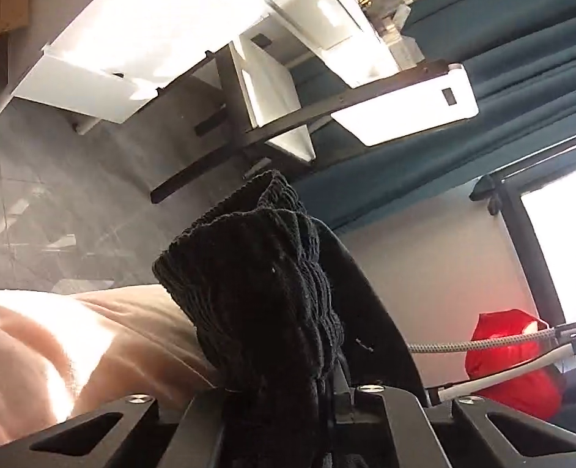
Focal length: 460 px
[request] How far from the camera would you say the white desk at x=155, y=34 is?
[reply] Depth: 91.9 cm.
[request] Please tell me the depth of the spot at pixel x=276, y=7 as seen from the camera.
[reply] Looks like 97.1 cm.
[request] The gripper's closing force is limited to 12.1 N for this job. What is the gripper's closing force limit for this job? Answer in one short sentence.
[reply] The closing force limit is 12.1 N.
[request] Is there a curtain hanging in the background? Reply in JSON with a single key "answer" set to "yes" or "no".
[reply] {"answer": "yes"}
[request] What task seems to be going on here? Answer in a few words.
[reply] Handling a dark fabric item
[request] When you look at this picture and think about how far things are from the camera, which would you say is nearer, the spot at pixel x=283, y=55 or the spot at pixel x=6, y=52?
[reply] It looks like the spot at pixel x=6, y=52 is nearer.
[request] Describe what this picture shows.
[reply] A tilted indoor view shows a bunched dark ribbed fabric item close to the camera, with pale peach cloth beside it and white-topped furniture, a grey floor and a blue-grey curtain behind.
